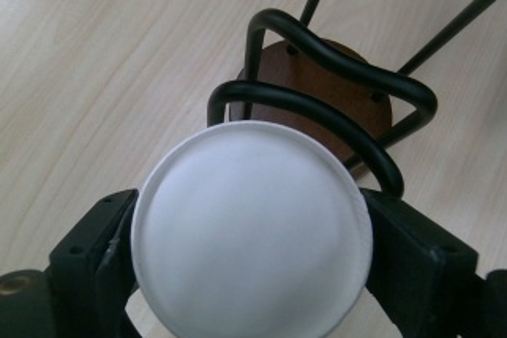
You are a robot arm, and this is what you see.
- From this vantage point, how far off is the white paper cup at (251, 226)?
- Approximately 7 cm.
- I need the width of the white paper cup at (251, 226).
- roughly 5 cm
